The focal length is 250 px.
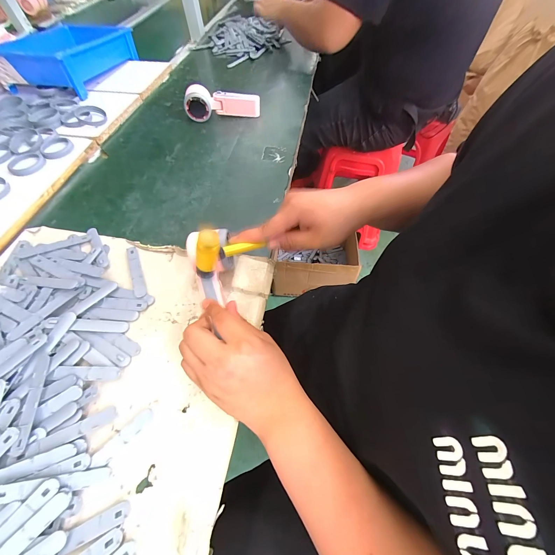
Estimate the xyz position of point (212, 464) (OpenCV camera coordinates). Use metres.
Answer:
(-0.066, 0.190, 0.256)

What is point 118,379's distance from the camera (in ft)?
0.96

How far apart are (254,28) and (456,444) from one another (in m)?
1.18

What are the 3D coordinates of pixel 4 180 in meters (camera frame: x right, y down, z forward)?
(-0.478, -0.170, 0.443)

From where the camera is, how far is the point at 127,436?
26.3 centimetres

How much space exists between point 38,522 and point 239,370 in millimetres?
215

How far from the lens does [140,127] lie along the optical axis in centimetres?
58.1

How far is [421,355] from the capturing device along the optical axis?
22.8 centimetres

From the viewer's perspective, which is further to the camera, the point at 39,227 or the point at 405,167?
the point at 405,167

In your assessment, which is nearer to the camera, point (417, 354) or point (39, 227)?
point (417, 354)

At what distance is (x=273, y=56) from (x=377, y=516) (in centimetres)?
103.8

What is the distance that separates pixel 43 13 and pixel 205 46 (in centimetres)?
86.1

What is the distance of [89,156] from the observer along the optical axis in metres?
0.51

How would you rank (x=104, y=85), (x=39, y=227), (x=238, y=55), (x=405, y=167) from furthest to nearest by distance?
(x=405, y=167) > (x=238, y=55) > (x=104, y=85) > (x=39, y=227)

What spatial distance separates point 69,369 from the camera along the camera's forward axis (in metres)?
0.29

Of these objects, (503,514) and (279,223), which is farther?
(279,223)

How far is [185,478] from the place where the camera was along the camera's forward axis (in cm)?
24.9

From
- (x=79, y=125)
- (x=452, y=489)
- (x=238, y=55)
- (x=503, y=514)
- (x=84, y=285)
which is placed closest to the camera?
(x=503, y=514)

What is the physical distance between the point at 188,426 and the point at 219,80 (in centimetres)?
83.7

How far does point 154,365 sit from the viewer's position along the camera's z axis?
0.30 m

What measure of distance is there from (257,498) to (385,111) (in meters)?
1.00

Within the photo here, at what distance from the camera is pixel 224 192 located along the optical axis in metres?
0.46

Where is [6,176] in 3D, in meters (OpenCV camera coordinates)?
(-0.486, -0.181, 0.453)
